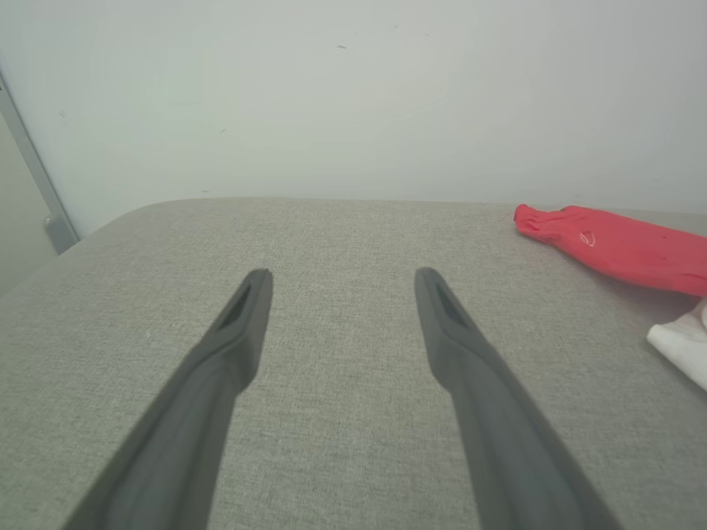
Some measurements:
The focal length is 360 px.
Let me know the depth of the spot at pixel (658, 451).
6.9 in

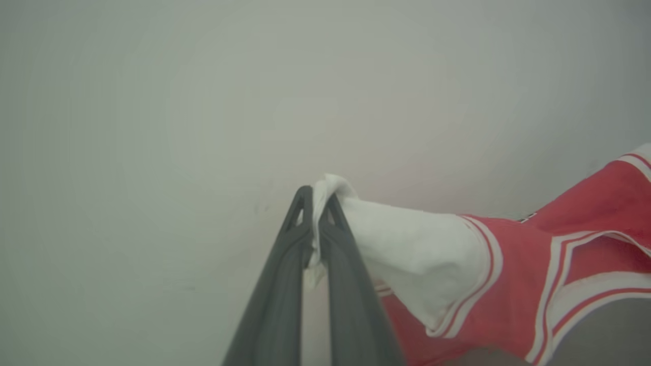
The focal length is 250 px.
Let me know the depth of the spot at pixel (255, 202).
12.0 in

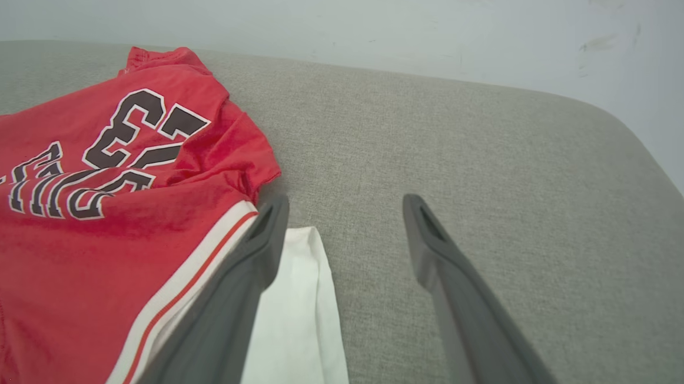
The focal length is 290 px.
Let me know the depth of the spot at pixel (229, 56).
16.0 in

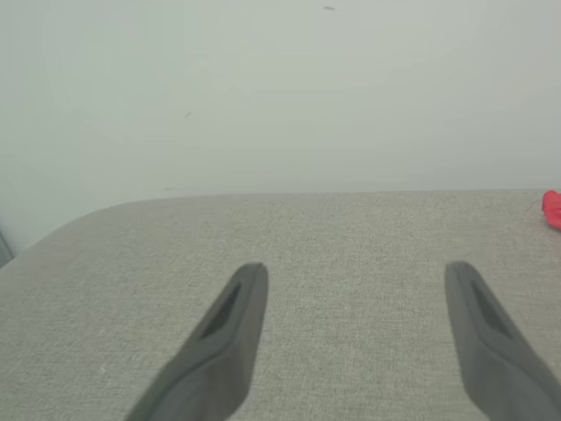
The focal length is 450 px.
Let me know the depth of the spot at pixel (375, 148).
23.9 in

